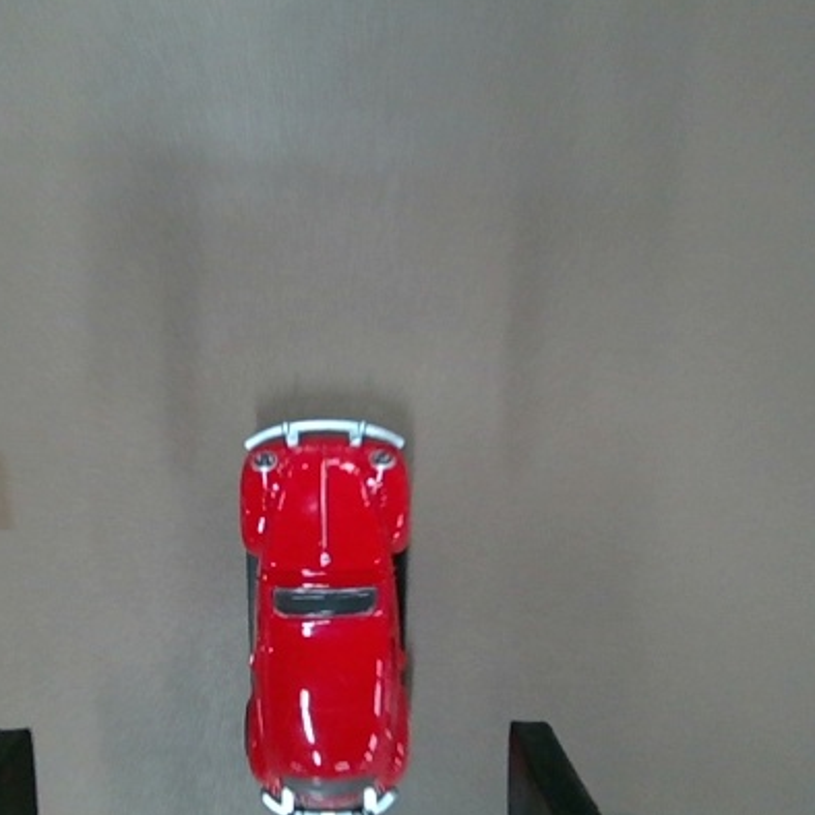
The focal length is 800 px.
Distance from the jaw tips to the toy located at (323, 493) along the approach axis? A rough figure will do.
39mm.
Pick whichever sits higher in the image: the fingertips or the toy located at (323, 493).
The toy located at (323, 493) is higher in the image.
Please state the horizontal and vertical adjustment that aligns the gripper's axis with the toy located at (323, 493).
Aligning the claw with the toy located at (323, 493) in the gripper frame takes 9mm right and 46mm up.
